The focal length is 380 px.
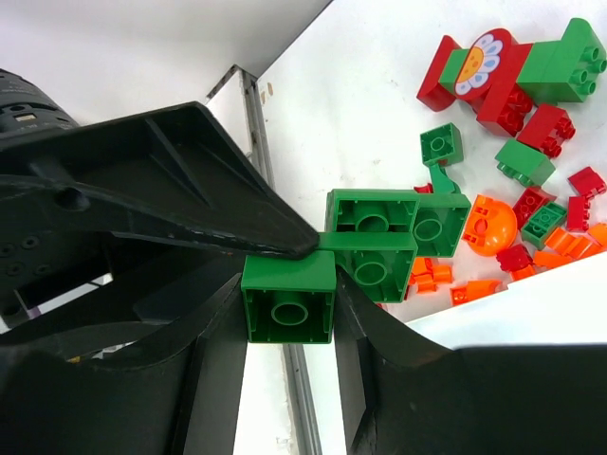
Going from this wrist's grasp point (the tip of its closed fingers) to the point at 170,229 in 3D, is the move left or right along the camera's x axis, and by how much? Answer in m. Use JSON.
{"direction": "left", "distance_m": 0.041}

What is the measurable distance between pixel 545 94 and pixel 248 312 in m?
0.28

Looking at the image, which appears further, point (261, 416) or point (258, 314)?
point (261, 416)

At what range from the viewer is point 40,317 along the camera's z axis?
0.501ft

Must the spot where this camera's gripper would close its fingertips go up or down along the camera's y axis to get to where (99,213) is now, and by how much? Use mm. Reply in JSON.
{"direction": "up", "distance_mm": 25}

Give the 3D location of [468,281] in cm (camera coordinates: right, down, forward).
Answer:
(13.4, 4.2, 30.7)

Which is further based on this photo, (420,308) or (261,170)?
(261,170)

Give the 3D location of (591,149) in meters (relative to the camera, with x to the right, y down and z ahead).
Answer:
(0.214, -0.061, 0.277)

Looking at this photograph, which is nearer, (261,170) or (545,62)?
(545,62)

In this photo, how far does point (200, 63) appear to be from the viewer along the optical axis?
0.67 metres

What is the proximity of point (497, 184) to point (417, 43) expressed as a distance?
0.20 metres

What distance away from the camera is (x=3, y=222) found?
11.6 centimetres

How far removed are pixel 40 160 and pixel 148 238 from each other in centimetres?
4.2

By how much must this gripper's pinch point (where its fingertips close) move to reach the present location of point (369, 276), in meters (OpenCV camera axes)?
(0.031, -0.001, 0.003)

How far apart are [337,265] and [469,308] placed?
198 millimetres

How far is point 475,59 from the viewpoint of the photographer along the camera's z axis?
1.035 feet

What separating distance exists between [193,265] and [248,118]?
47.0cm

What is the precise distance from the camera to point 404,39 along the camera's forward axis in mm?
427

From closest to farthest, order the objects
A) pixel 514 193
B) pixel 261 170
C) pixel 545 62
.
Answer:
pixel 545 62 → pixel 514 193 → pixel 261 170

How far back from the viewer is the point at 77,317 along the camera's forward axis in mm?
154

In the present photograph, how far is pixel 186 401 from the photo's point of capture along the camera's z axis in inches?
2.49

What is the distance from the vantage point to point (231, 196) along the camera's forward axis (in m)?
0.14

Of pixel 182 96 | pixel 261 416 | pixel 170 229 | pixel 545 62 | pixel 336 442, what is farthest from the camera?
pixel 182 96

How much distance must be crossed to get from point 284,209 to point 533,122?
23.8 cm

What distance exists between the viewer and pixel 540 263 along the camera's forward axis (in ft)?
0.91

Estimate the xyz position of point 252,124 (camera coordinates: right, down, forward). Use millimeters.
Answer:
(-85, -170, 605)

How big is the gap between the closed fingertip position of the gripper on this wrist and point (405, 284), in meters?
0.05
